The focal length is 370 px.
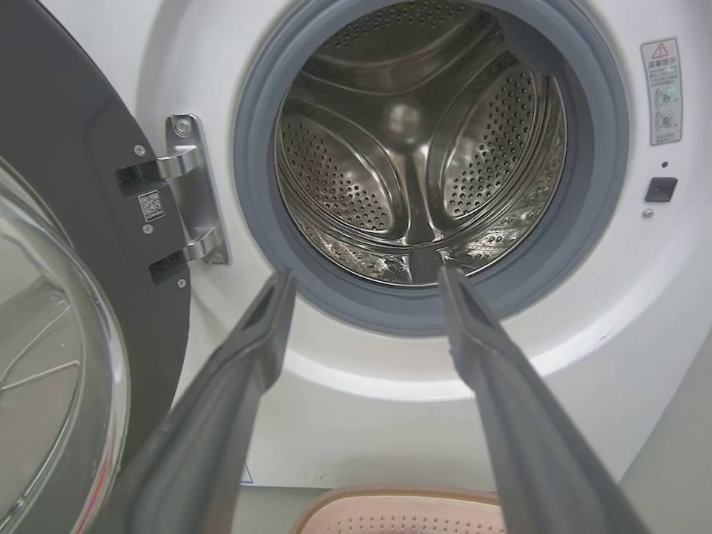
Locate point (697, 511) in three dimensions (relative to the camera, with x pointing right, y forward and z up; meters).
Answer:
(0.504, 0.502, -0.363)

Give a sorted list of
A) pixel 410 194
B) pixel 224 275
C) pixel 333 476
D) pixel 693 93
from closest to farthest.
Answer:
pixel 693 93 → pixel 224 275 → pixel 333 476 → pixel 410 194

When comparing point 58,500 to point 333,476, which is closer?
point 58,500

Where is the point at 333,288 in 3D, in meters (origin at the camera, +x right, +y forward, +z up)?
(-0.025, 0.395, -0.024)

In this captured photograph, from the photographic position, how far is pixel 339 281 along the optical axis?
420mm

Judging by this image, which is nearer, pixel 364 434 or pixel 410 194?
pixel 364 434

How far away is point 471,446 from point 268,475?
294mm

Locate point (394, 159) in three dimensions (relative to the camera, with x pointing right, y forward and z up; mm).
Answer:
(72, 691, 203)

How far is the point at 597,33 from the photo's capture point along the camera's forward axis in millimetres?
251

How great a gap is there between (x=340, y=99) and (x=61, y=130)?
48.7 centimetres

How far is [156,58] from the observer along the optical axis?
0.28m

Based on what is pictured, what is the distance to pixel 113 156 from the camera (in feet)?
0.82

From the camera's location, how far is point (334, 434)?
19.04 inches

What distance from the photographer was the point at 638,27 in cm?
24.7

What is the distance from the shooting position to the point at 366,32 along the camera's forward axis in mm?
569

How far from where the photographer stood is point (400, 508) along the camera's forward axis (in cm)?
43.8

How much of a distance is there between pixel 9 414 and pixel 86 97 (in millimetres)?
209

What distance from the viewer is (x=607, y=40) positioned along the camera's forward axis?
10.03 inches

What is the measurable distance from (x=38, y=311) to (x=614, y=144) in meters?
0.43

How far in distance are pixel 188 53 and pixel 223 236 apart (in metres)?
0.16

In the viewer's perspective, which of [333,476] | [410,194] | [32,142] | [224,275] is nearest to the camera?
[32,142]

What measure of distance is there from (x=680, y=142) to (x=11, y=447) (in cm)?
54.6
